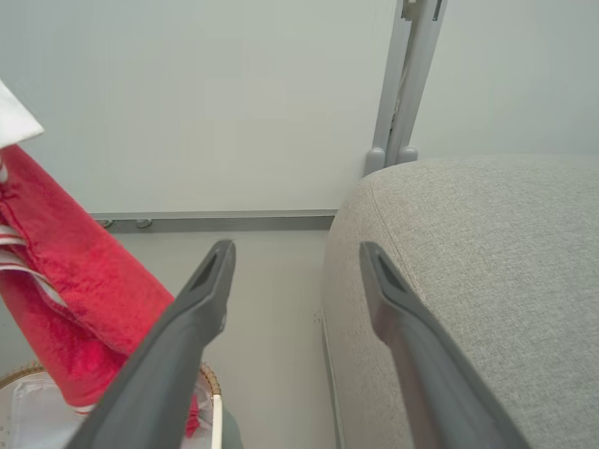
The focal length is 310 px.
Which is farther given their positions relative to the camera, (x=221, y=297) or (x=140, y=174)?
(x=140, y=174)

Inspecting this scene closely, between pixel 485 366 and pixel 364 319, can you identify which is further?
pixel 364 319

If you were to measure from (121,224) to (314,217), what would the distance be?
51.8 cm

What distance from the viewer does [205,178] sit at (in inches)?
26.60

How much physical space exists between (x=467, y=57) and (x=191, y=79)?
49.7 cm

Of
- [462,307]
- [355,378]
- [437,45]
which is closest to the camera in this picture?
[462,307]

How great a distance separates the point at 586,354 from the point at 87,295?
1.085 feet

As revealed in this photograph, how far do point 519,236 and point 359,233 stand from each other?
5.59 inches

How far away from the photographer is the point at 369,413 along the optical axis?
9.94 inches

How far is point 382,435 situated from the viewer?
0.23m

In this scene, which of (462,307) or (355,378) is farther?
(355,378)

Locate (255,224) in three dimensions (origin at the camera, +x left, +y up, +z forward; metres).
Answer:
(0.114, -0.001, 0.808)

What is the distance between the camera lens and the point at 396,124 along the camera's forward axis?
63.2 cm

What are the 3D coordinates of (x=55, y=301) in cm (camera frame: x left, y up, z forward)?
(18.4, -5.8, 22.1)

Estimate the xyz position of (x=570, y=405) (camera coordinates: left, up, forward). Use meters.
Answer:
(-0.146, -0.098, 0.166)

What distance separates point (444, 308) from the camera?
0.758 ft

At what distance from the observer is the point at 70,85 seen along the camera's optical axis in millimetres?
534

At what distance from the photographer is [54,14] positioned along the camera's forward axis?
1.527ft

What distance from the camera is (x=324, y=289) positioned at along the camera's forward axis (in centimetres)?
45.4

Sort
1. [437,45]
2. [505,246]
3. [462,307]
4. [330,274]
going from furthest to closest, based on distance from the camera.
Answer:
[437,45], [330,274], [505,246], [462,307]

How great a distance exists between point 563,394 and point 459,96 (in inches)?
22.56

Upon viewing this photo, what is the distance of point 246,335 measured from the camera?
1.867ft

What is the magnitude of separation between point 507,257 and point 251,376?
424 mm
